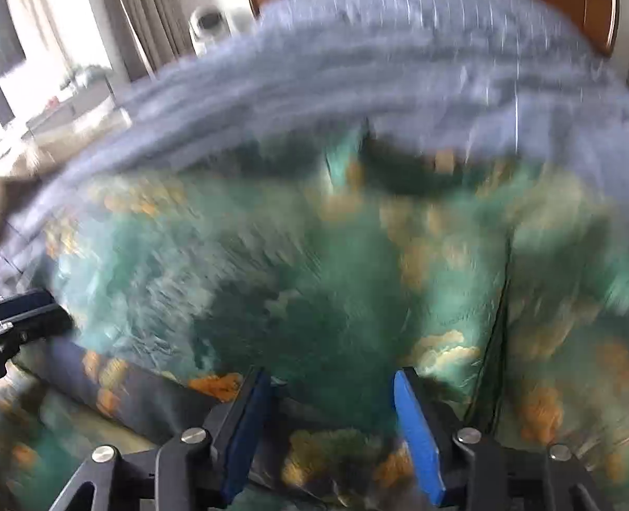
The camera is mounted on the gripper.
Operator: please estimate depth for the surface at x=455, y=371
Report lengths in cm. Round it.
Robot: The surface at x=455, y=371 sits about 10 centimeters away.
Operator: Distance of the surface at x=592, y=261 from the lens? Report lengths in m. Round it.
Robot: It's about 0.14 meters away.
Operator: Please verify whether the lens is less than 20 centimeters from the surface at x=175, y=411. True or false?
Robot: true
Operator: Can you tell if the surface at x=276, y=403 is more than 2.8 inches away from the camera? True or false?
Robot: true
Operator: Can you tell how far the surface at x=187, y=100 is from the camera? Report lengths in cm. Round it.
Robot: Around 50 centimeters.
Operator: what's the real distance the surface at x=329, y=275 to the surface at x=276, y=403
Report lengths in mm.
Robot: Just about 60 millimeters.
